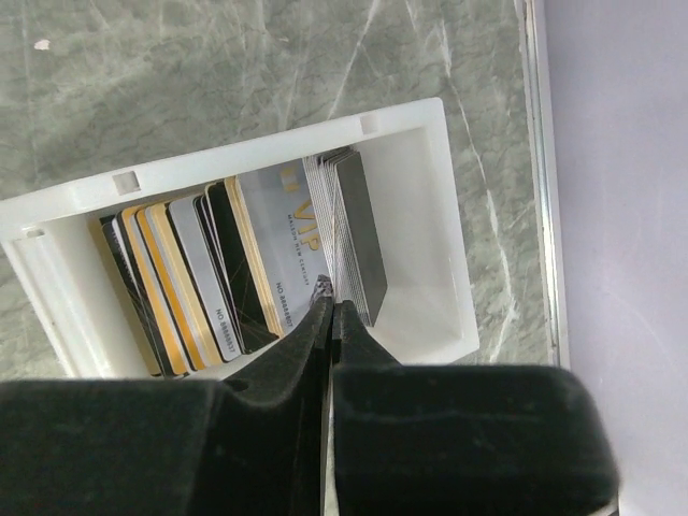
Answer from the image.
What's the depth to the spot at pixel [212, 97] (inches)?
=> About 8.4 in from the camera.
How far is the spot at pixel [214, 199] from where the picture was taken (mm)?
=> The spot at pixel [214, 199] sits about 199 mm away.
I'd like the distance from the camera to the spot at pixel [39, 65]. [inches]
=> 7.2 in.
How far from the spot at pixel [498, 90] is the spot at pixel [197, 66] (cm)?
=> About 18.6 cm.
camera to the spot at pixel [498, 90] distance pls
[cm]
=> Approximately 27.5 cm.
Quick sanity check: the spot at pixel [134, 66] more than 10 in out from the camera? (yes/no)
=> No.
